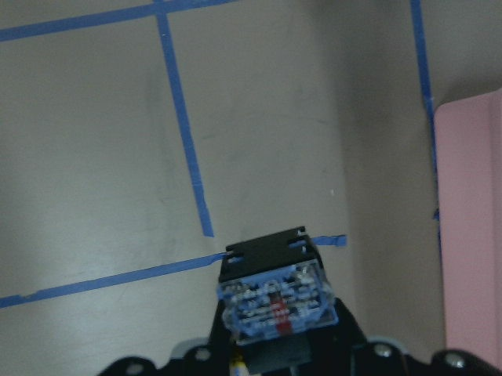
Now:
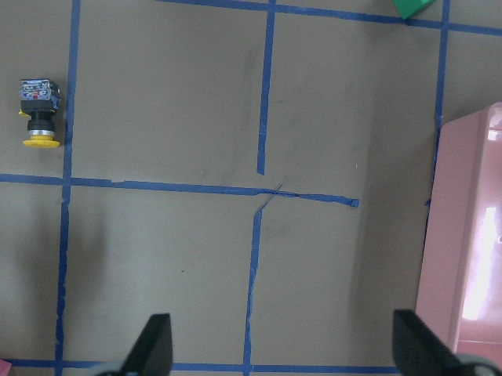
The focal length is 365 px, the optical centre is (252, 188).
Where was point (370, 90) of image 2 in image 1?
[327, 88]
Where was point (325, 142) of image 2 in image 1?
[282, 173]
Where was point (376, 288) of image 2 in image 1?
[392, 335]
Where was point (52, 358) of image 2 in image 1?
out of view
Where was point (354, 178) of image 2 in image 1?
[333, 209]
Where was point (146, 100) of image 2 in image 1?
[30, 183]
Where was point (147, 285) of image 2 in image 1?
out of view
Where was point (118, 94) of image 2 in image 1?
out of view
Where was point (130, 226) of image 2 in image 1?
[63, 344]
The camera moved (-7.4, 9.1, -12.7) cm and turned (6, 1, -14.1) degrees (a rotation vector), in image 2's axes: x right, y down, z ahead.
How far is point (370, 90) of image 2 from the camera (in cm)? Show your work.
Same point in image 1: (327, 88)
Lens distortion: small
Corrected for the turn = (327, 88) rotated by (-6, -1, 14.1) degrees = (336, 148)
Disparity in y = 148 - 90 = 58 px
Pixels from centre = 148 - 188 = -40 px
Depth = (focal length * move down - pixels from centre * move ahead) / disparity = (365 * 9.1 - (-40) * (-12.7)) / 58 = (3321.5 - 508) / 58 = 2813.5 / 58 = 48.5 cm
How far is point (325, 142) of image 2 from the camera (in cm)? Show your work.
Same point in image 1: (282, 173)
Lens distortion: small
Corrected for the turn = (282, 173) rotated by (-6, -1, 14.1) degrees = (274, 218)
Disparity in y = 218 - 142 = 76 px
Pixels from centre = 218 - 188 = 30 px
Depth = (focal length * move down - pixels from centre * move ahead) / disparity = (365 * 9.1 - 30 * (-12.7)) / 76 = (3321.5 - (-381)) / 76 = 3702.5 / 76 = 48.7 cm
